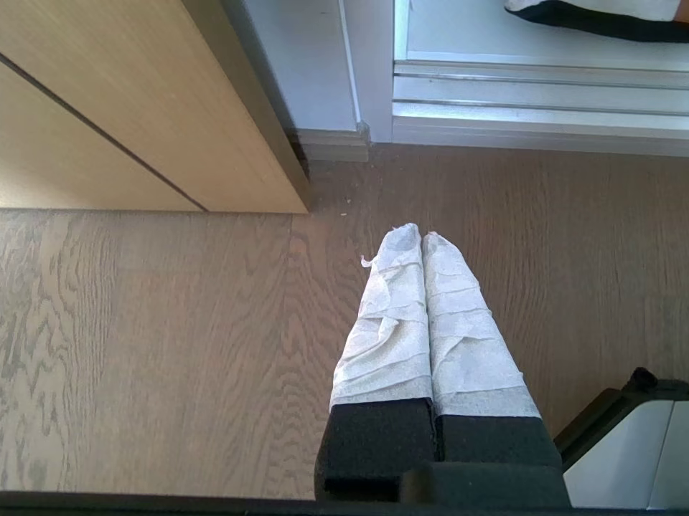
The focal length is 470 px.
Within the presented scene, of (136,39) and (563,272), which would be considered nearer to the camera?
(136,39)

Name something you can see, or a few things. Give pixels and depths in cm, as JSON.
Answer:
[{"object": "tan wood panel", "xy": [90, 107], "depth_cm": 42.2}]

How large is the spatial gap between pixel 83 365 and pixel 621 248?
2.746 feet

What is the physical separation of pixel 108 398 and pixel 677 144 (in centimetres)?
94.0

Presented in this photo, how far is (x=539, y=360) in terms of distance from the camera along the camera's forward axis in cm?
67.1

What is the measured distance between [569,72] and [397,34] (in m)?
0.264

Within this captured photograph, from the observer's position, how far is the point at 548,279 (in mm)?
693

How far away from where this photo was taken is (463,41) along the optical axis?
693 millimetres

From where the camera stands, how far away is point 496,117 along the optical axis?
2.222 feet

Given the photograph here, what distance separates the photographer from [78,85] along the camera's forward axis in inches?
15.30

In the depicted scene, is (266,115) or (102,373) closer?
(266,115)

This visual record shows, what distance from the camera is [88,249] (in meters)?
0.756

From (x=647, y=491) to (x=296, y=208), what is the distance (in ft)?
1.788

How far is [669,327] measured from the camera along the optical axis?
0.665 metres

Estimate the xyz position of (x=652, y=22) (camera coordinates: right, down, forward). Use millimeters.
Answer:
(403, -308, 586)

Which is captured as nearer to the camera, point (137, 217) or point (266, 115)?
point (266, 115)

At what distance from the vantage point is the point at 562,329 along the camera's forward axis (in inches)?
26.67

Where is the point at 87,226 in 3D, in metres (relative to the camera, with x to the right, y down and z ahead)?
(-0.406, -0.049, 0.764)
